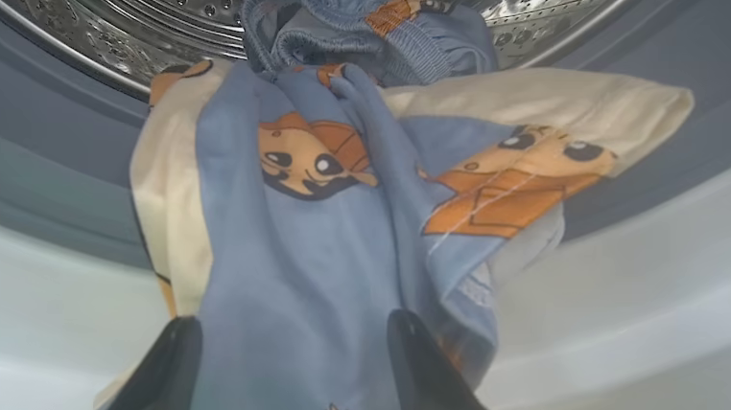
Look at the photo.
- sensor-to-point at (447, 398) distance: 0.076 metres.
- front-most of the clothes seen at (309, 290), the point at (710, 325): The clothes seen at (309, 290).
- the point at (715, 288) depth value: 0.189 metres.
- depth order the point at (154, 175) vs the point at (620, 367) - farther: The point at (620, 367).
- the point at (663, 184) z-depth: 0.160 metres.
